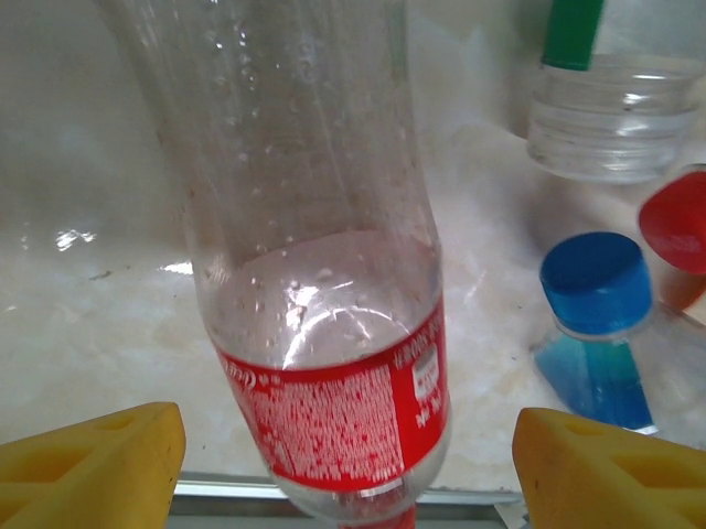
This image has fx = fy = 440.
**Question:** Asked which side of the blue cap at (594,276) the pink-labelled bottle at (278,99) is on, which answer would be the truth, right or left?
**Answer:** left

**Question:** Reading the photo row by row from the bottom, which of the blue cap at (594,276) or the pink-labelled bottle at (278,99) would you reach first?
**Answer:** the blue cap

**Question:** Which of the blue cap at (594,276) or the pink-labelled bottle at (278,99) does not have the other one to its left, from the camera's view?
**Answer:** the pink-labelled bottle

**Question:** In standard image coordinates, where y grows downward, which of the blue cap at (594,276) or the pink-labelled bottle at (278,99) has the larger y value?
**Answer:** the blue cap

